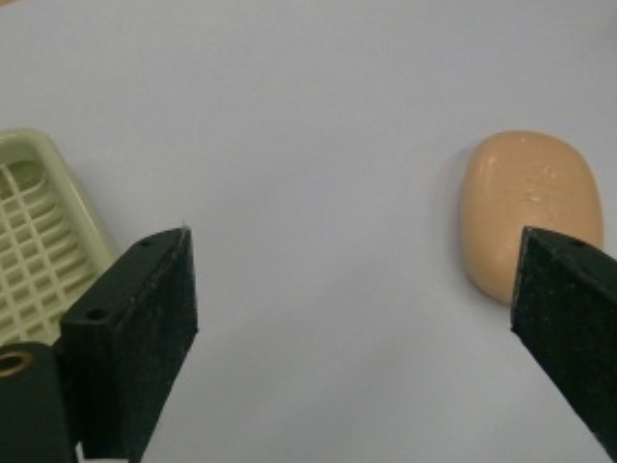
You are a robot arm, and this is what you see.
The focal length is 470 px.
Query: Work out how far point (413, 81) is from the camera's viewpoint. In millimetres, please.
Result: ~279 millimetres.
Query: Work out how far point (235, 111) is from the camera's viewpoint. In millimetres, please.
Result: ~267 millimetres.
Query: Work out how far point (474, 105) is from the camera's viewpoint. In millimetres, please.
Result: ~266 millimetres.
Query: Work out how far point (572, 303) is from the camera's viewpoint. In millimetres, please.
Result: ~81 millimetres.
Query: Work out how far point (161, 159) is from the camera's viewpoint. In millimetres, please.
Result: ~248 millimetres.
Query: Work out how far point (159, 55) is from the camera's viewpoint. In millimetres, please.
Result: ~300 millimetres.
